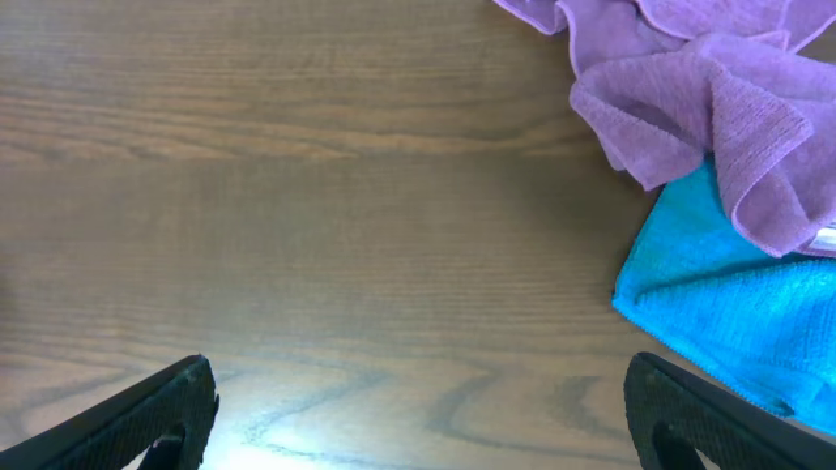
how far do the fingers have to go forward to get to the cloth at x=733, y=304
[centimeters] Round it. It's 19 cm.
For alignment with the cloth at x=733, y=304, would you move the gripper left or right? That's right.
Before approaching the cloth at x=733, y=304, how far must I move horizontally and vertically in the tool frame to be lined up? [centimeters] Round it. You'd move 23 cm to the right and 11 cm down.
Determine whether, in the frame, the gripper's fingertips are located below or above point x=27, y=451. In the frame, the gripper's fingertips are above point x=27, y=451.
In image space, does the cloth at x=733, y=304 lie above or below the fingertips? The cloth at x=733, y=304 appears above the fingertips in the 2D image.
